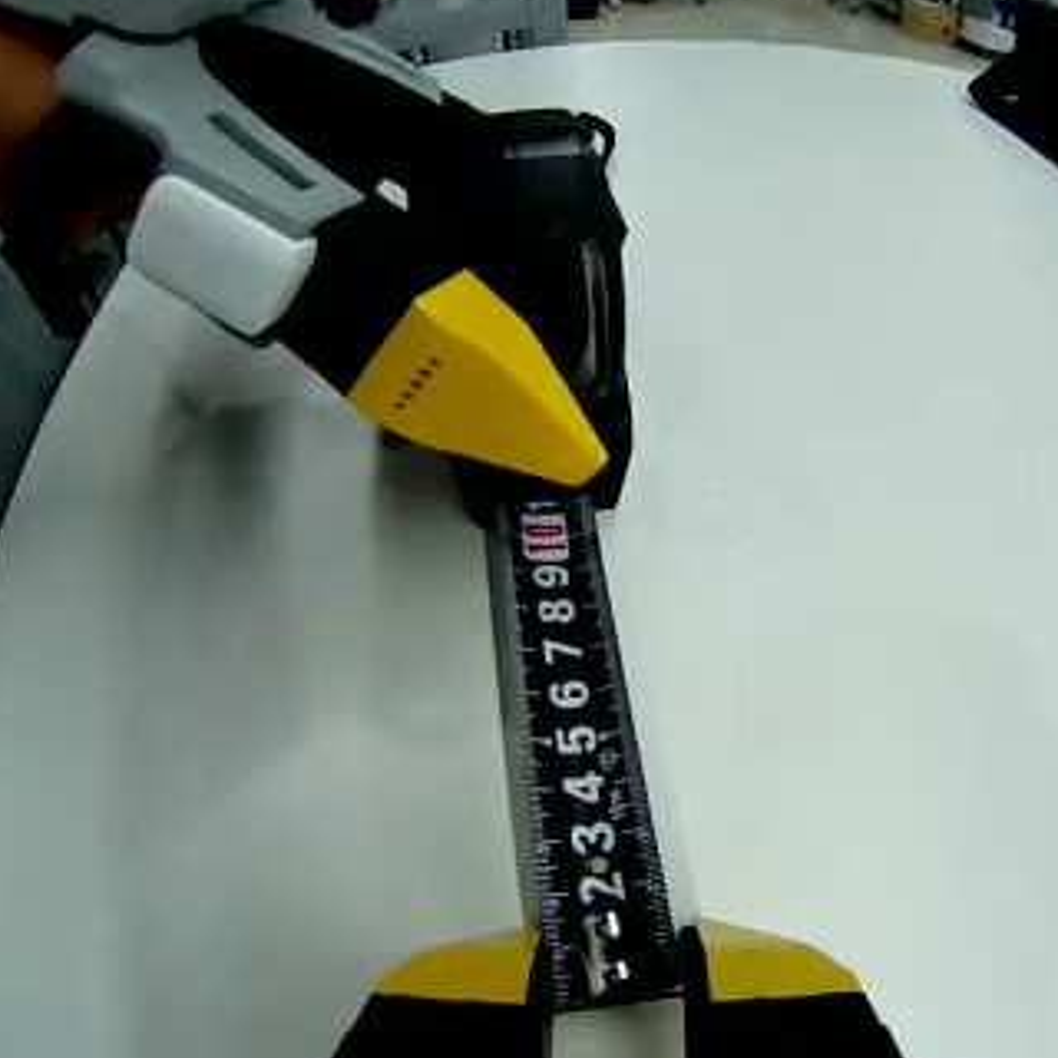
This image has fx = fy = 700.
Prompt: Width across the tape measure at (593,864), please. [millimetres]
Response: 24 millimetres.

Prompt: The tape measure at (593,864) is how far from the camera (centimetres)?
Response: 11.8 centimetres.

